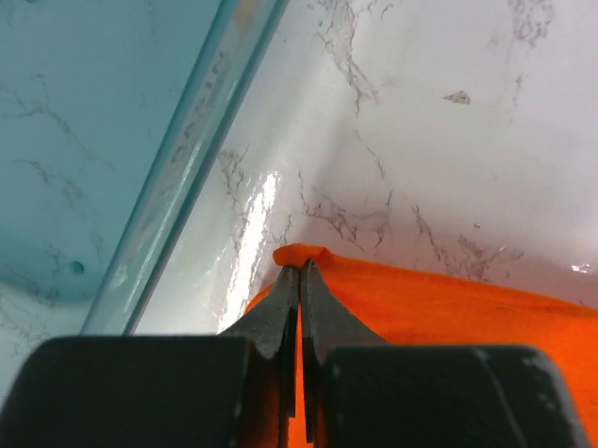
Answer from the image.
How far away from the viewer does the spot at pixel (64, 22) sit (m)? Just the number.

0.174

Say the depth of the spot at pixel (41, 48). Use m. Just the number.

0.178

I'd like the distance from the camera to the spot at pixel (44, 46). Use m. Just the number.

0.177

Give me the range from the camera to the spot at pixel (83, 330). Use m. Just the number.

0.213

distance camera the spot at pixel (563, 206)
Use m. Just the number.

0.176

Please tell me the depth of the spot at pixel (374, 340) as seen from the camera. Use m. Just the number.

0.075

What's the z-distance of the spot at pixel (390, 276) from the camera (m)? Just the number.

0.180

What distance is there between the spot at pixel (83, 330) and the spot at pixel (390, 276) (m)? Just the number.

0.176

